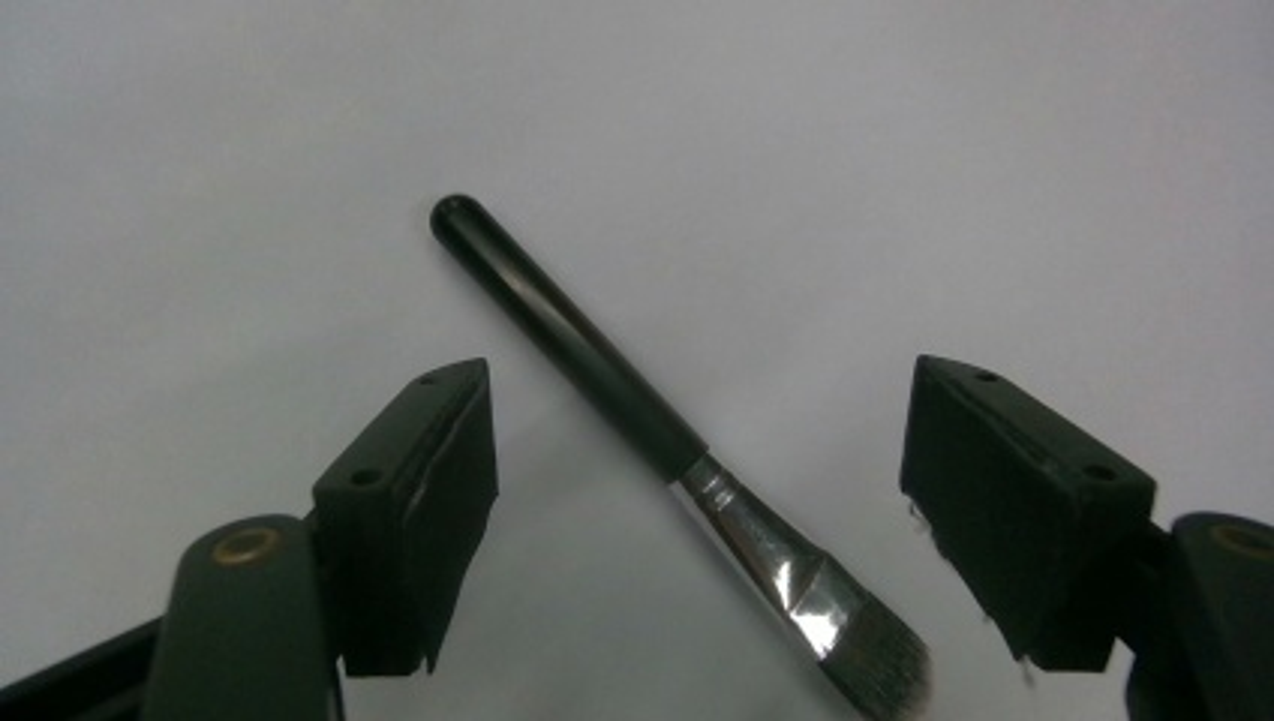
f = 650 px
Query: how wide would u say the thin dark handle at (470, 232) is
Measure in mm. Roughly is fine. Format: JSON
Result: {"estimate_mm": 11}
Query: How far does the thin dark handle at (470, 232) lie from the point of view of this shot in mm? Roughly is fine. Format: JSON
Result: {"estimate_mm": 130}
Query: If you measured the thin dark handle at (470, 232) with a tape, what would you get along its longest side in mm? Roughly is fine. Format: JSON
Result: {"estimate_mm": 73}
